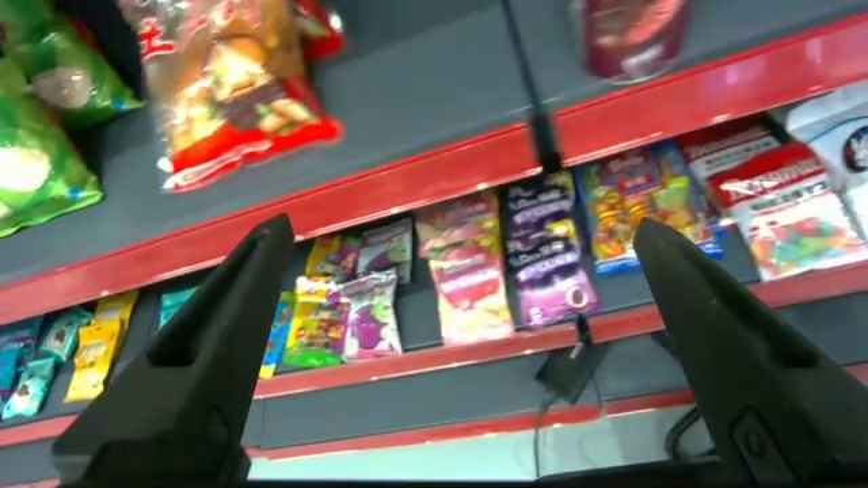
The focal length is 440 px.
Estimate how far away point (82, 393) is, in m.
0.891
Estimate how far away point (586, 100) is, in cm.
29.6
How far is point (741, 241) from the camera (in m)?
0.605
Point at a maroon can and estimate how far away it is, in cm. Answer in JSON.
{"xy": [634, 29], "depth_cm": 25.1}
